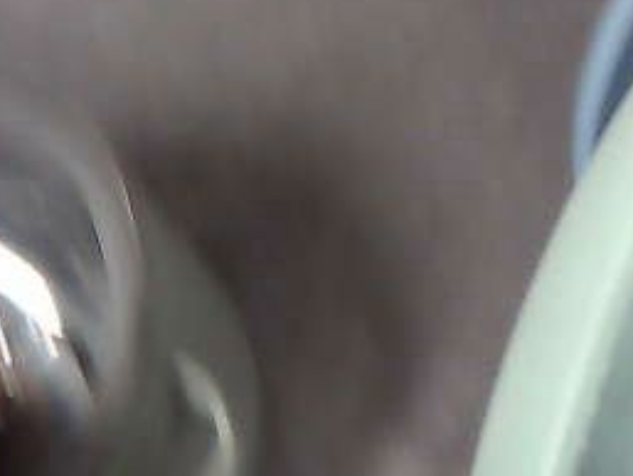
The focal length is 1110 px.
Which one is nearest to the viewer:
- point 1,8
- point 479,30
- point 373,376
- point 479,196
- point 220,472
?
point 220,472

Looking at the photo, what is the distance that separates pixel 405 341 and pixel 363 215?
70 mm

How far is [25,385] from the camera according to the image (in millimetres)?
475

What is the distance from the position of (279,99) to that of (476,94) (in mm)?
99

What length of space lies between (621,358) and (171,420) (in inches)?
9.67

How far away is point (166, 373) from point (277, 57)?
0.262 m

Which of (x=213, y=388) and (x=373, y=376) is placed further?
(x=373, y=376)

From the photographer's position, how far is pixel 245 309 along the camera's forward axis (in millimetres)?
510

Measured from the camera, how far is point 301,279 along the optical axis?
51.0 centimetres

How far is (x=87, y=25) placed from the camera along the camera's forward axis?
627 millimetres

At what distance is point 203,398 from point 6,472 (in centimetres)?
14.0

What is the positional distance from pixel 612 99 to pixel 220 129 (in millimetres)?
268

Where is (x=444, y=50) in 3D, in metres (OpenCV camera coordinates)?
(0.064, -0.092, 0.561)

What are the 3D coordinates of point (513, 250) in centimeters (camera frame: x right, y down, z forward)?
(8.7, 0.5, 49.2)

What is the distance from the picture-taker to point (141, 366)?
35.2cm

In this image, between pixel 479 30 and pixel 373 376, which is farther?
pixel 479 30

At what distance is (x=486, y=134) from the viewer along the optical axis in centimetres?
52.8

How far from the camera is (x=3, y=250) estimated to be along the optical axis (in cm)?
46.4

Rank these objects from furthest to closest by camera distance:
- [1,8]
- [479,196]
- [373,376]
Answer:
[1,8] → [479,196] → [373,376]

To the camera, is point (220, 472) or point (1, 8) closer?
point (220, 472)

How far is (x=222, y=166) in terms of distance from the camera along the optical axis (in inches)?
21.86

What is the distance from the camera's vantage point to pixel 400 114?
0.546m

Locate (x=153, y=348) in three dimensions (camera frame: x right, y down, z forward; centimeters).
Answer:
(-5.1, 3.5, 35.9)
